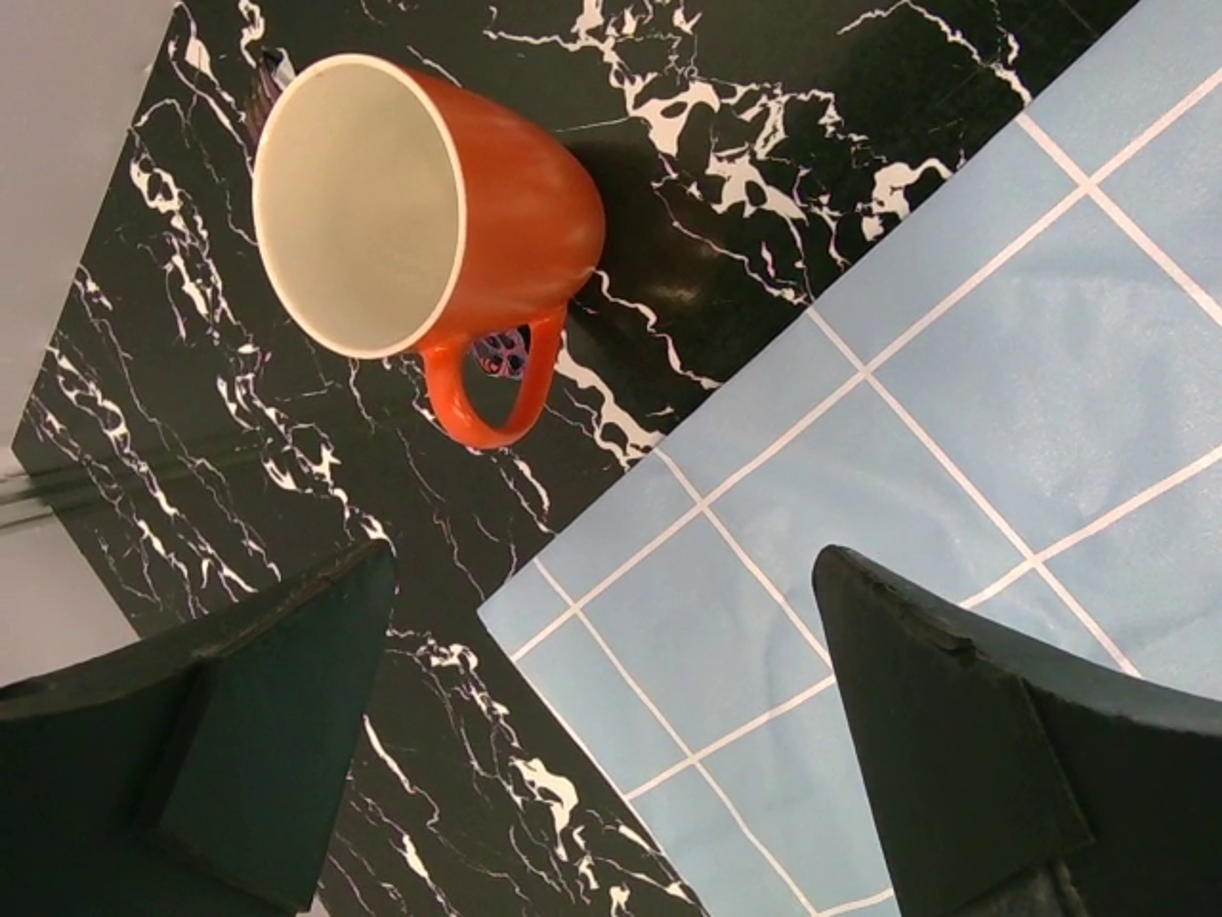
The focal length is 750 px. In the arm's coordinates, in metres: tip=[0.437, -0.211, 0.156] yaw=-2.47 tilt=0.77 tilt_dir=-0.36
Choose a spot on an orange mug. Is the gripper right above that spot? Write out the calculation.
Orange mug: at (426, 220)
Going straight down, the gripper lands at: (779, 445)
Error right in the image ~ -0.131 m
Error up in the image ~ 0.080 m
Image right, in the arm's axes = (cos(yaw), sin(yaw)) = (cos(-2.47), sin(-2.47)) = (-0.783, -0.622)
Image up, in the arm's axes = (-sin(yaw), cos(yaw)) = (0.622, -0.783)
Move = error right * image right + error up * image up = -0.131 * (-0.783, -0.622) + 0.080 * (0.622, -0.783) = (0.152, 0.019) m
New position = tip + move = (0.437, -0.211) + (0.152, 0.019) = (0.589, -0.192) m
Length of the move = sqrt(0.152**2 + 0.019**2) = 0.153 m
Lined up (within 0.02 m)? 0.153 >= 0.02, so no
